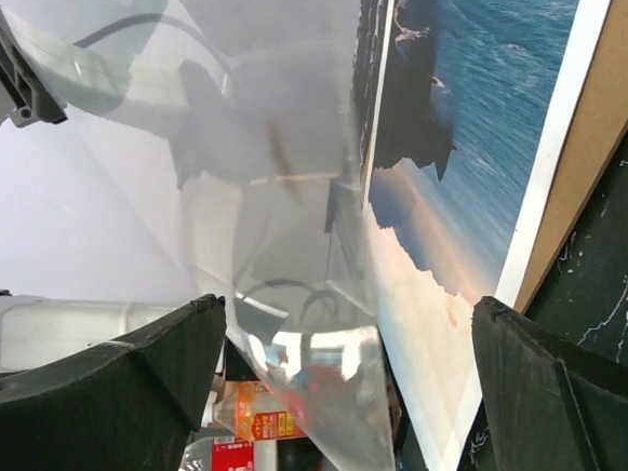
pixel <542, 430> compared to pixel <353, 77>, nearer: pixel <542, 430>
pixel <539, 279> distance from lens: 0.186 meters
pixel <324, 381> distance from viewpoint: 0.433 meters
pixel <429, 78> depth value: 0.315 meters
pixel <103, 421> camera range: 0.085 meters
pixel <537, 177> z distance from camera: 0.189 meters
